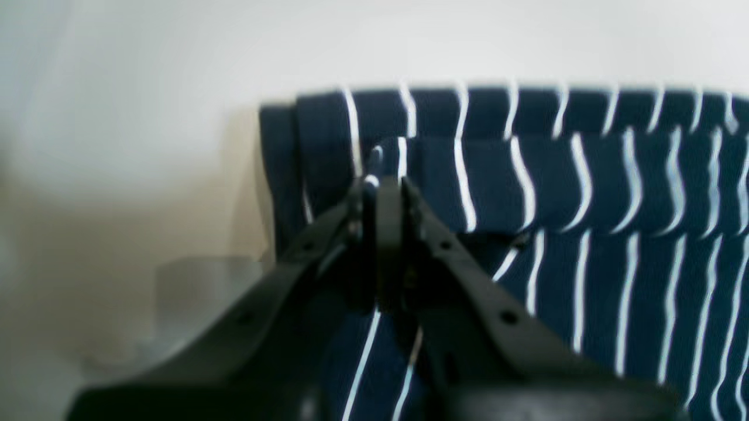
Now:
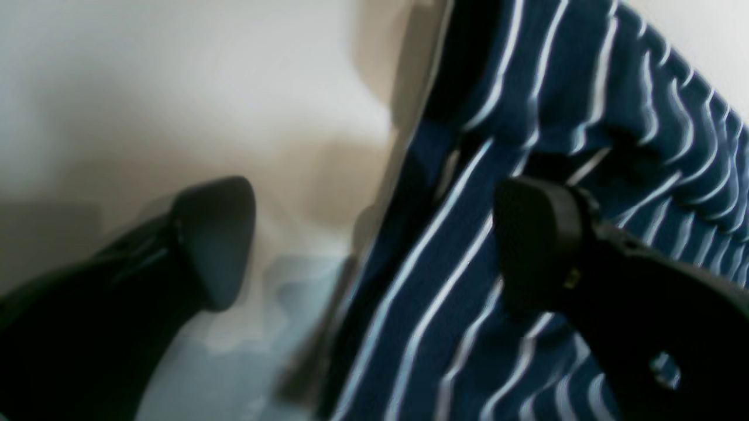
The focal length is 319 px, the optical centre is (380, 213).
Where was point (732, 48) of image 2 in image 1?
[639, 44]
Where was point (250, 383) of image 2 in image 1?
out of view
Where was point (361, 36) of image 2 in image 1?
[228, 213]
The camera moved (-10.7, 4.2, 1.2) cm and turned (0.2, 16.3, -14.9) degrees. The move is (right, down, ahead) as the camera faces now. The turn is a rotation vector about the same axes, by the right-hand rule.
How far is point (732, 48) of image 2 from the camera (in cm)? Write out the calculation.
Match in image 1: (639, 44)
Lens distortion: too large to triangulate
Depth by eye ≈ 17.9 cm
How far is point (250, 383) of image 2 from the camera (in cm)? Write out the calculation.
Match in image 1: out of view, so can't triangulate
Depth by eye ≈ 12.2 cm
